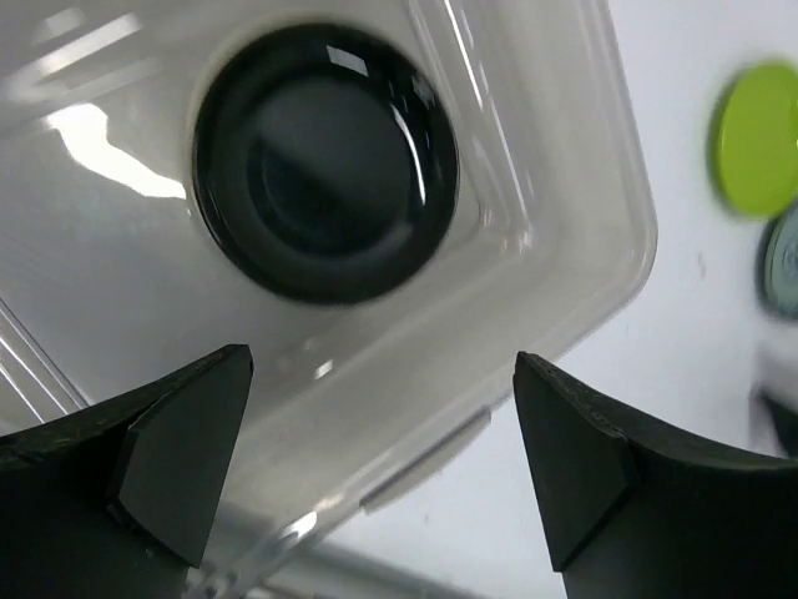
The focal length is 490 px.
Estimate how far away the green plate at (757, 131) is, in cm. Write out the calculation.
Actual span ~ 14.0 cm
Edges: (756, 68), (756, 215)
Apparent span = 215 - 68 = 147 px
Depth = focal length * actual span / apparent span = 490 * 14.0 / 147 = 46.7 cm
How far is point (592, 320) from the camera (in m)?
0.313
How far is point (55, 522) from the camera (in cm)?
6.7
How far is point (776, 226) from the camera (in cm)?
52.8
